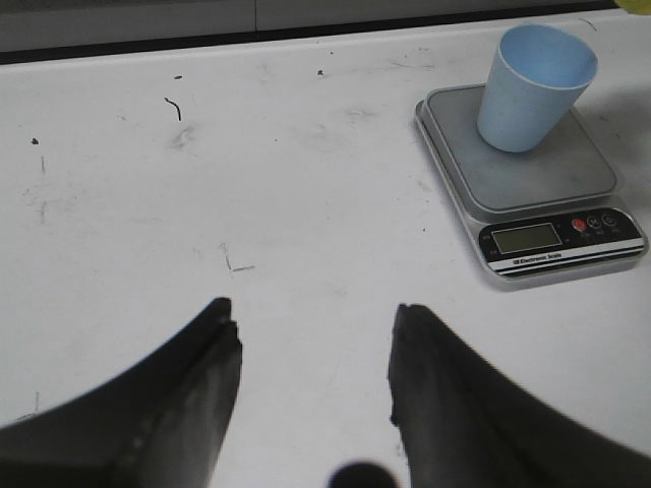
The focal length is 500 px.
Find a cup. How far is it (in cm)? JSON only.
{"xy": [543, 66], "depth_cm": 40.8}
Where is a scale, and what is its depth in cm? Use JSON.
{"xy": [541, 210], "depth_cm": 41.4}
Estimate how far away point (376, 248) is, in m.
0.41
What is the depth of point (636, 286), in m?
0.41
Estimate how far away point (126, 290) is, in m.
0.38
